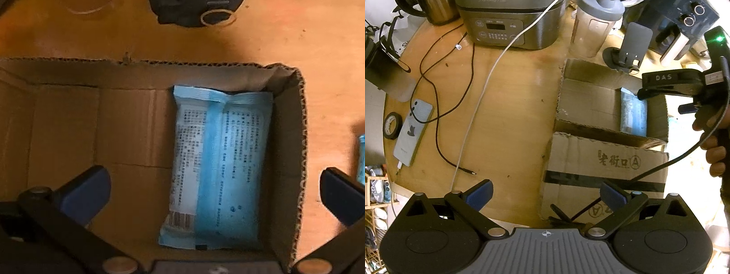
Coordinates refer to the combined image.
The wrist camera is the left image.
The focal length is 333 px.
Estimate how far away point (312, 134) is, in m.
0.267
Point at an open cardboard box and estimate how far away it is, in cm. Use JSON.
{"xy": [39, 110], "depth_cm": 27.2}
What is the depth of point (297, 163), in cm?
19.3
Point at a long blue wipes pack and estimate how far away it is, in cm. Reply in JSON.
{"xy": [218, 163], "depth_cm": 23.5}
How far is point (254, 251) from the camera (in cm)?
22.8
